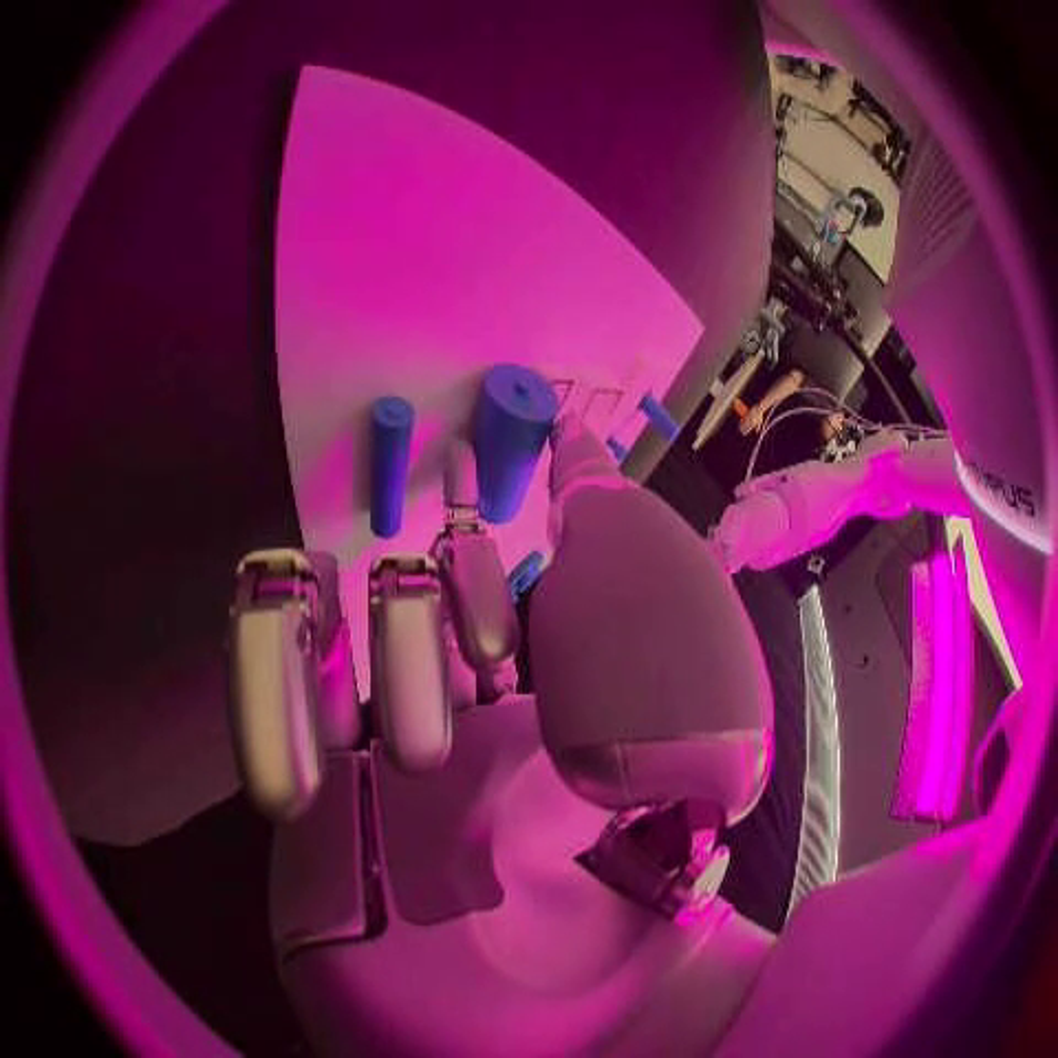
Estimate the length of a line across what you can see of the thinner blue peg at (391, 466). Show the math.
Real size ≈ 4.7 cm
Edges: (391, 397), (391, 536)
Apparent size = 536 − 397 = 139 px
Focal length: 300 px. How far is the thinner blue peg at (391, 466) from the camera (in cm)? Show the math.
Distance from the camera = focal length × real size / apparent size = 300 × 4.7 / 139 = 10.1 cm
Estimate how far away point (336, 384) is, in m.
0.078
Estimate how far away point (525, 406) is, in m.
0.117
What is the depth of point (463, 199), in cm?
6.6
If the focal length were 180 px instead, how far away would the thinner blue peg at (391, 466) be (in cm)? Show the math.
Distance from the camera = focal length × real size / apparent size = 180 × 4.7 / 139 = 6.1 cm
